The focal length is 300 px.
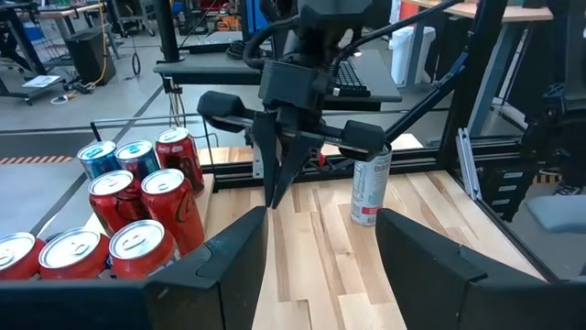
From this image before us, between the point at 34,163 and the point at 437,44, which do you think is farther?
the point at 437,44

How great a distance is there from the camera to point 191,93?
3151 mm

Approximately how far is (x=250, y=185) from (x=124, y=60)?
4.986 meters

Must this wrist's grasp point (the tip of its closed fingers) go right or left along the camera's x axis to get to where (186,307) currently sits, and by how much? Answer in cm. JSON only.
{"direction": "left", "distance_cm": 2.6}

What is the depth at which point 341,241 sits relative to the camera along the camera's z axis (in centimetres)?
51.8

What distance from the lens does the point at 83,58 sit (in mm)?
3568

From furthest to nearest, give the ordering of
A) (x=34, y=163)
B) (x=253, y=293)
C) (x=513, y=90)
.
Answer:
(x=513, y=90) → (x=34, y=163) → (x=253, y=293)

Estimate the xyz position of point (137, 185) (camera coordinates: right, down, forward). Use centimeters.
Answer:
(-21.5, 2.4, 40.2)

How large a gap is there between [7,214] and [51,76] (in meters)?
2.558

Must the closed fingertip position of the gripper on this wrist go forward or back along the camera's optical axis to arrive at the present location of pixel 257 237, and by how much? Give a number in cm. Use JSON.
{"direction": "back", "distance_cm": 2.5}

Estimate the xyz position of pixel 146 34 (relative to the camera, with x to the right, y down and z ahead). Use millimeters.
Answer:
(-2867, -2553, 5634)

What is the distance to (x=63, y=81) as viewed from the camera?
142.50 inches

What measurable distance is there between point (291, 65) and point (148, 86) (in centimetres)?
408.1

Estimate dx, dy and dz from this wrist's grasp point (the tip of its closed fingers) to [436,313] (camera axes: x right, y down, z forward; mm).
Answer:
(23, 15, -41)

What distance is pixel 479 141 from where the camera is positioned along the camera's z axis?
2.534 feet

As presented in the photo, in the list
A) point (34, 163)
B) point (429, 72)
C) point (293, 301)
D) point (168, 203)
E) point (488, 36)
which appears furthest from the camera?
point (429, 72)

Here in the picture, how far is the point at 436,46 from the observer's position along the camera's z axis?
3262mm

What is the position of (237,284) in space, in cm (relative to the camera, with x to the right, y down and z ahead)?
(-1.3, 2.7, 6.8)

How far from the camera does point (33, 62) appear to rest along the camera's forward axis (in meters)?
3.563

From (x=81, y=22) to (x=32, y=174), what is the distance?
308.8 cm

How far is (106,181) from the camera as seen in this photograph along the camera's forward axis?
39.5cm

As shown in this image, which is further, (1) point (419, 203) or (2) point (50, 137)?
(2) point (50, 137)

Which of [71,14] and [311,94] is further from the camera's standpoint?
[71,14]

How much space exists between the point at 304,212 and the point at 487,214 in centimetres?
35.0

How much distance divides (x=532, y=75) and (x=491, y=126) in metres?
0.500

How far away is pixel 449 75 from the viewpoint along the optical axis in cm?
56.9

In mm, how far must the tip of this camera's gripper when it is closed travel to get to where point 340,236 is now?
436
